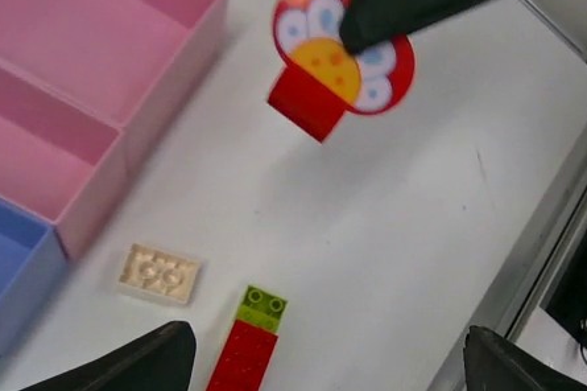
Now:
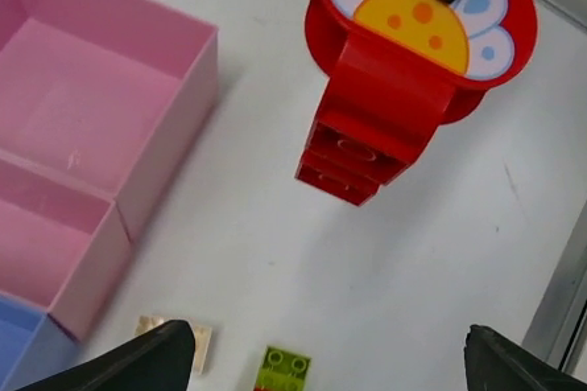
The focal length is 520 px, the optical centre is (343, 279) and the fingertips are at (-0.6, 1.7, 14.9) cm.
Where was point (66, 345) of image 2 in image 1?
[60, 261]
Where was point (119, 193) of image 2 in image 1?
[128, 124]
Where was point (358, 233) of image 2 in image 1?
[338, 192]
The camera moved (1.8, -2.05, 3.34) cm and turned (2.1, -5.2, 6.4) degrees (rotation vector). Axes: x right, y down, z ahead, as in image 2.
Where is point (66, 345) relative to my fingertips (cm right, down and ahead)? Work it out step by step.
Same point in image 1: (60, 261)
Lens distortion: small
With the camera's turn undone = (60, 261) rotated by (-2.1, 5.2, -6.4) degrees = (119, 308)
Parallax in x = 119 - 66 = 53 px
Pixels from centre = 119 - 343 = -224 px
Depth = (focal length × move right - pixels from centre × move ahead) / parallax = (520 × 1.8 - (-224) × 3.34) / 53 = (936 - (-748.16)) / 53 = 1684.16 / 53 = 31.8 cm
Right of the camera = (x - centre x) × depth / focal length = (66 - 343) × 31.8 / 520 = -16.9 cm
Down from the camera = (y - centre y) × depth / focal length = (345 - 279) × 31.8 / 520 = 4.0 cm
Offset = (right, down, depth) - fingertips = (-16.9, 4.0, 31.8) - (-0.6, 1.7, 14.9) = (-16.3, 2.3, 16.9) cm
Would closing now pinch that exact spot? no
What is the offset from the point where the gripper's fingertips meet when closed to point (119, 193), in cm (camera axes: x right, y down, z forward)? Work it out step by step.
Same point in image 1: (128, 124)
Lens distortion: small
With the camera's turn undone = (128, 124) rotated by (-2.1, 5.2, -6.4) degrees = (169, 171)
Parallax in x = 169 - 119 = 50 px
Pixels from centre = 169 - 343 = -174 px
Depth = (focal length × move right - pixels from centre × move ahead) / parallax = (520 × 1.8 - (-174) × 3.34) / 50 = (936 - (-581.16)) / 50 = 1517.16 / 50 = 30.3 cm
Right of the camera = (x - centre x) × depth / focal length = (119 - 343) × 30.3 / 520 = -13.1 cm
Down from the camera = (y - centre y) × depth / focal length = (193 - 279) × 30.3 / 520 = -5.0 cm
Offset = (right, down, depth) - fingertips = (-13.1, -5.0, 30.3) - (-0.6, 1.7, 14.9) = (-12.5, -6.7, 15.4) cm
Would closing now pinch that exact spot? no
